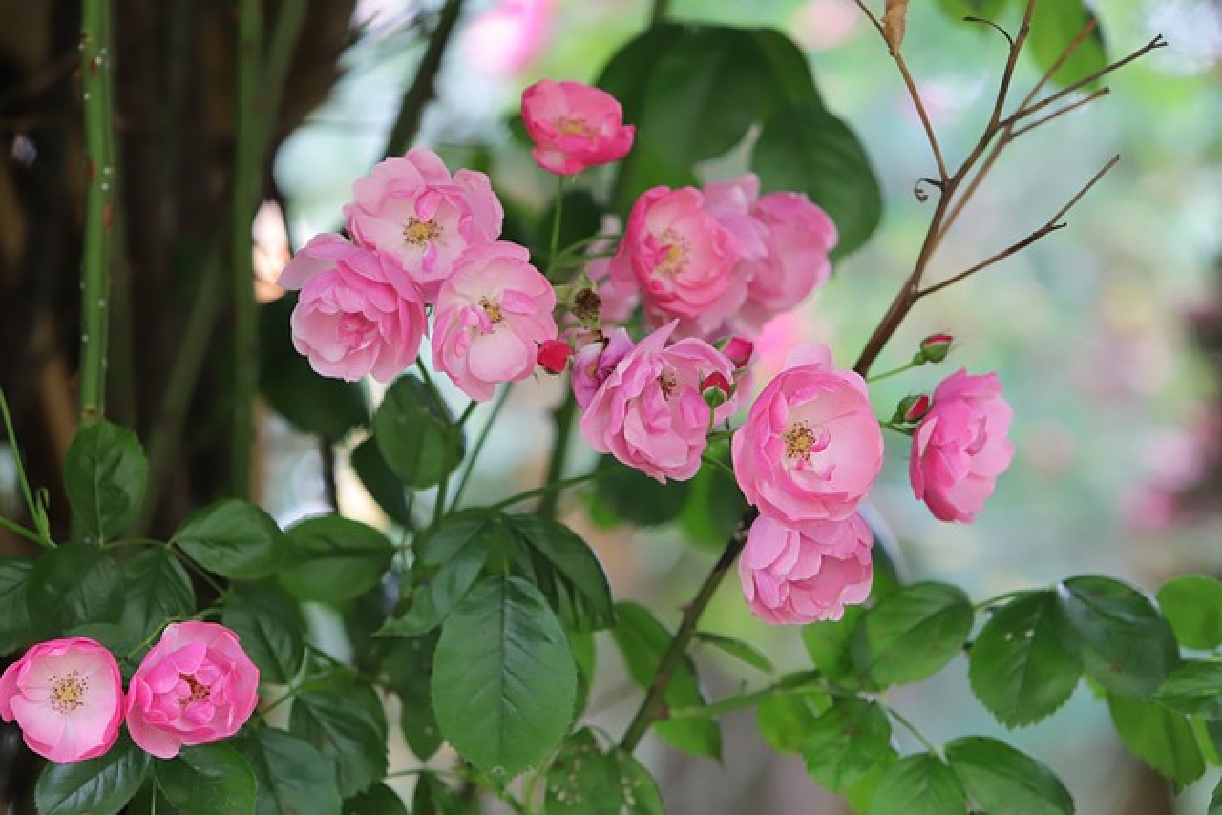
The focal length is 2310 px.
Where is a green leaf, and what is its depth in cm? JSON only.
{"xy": [503, 678], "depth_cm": 71.9}
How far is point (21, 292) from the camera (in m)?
1.073
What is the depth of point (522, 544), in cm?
76.3
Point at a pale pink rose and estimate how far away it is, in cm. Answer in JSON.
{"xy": [808, 441], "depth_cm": 68.9}
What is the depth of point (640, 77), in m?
0.992
